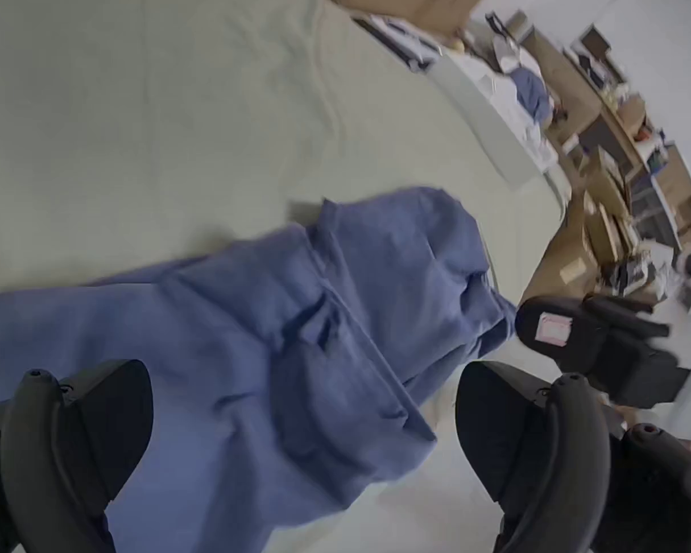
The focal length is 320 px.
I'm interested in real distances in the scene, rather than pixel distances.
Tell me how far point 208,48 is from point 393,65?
325 millimetres

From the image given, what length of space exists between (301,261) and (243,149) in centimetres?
12.1

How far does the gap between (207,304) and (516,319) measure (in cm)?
19.0

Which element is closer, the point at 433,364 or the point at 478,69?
the point at 433,364

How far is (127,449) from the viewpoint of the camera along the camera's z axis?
0.218 feet

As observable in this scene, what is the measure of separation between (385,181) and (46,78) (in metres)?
0.35

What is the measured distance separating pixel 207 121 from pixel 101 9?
0.23 m

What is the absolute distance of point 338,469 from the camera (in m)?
0.17

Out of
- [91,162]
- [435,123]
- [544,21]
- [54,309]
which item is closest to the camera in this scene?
[54,309]

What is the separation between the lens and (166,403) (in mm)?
151

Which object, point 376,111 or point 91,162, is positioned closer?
point 91,162

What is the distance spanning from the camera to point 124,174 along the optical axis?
0.18 m

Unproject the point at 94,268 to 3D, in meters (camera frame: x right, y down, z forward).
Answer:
(-0.152, 0.002, 0.159)

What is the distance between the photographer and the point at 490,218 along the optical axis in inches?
16.53

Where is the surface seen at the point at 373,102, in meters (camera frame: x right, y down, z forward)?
(0.041, -0.224, 0.378)

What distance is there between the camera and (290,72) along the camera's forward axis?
316 mm

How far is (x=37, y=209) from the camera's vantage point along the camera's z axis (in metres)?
0.14

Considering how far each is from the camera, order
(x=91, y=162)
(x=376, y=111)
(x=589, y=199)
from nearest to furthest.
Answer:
(x=91, y=162) < (x=376, y=111) < (x=589, y=199)

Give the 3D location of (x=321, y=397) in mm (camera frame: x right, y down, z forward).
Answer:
(-12, 70, 180)

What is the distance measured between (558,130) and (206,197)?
4.229 feet

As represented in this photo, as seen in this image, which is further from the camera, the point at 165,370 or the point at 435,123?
the point at 435,123

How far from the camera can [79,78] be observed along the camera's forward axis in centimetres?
17.7

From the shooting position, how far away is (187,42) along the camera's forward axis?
25.4 centimetres
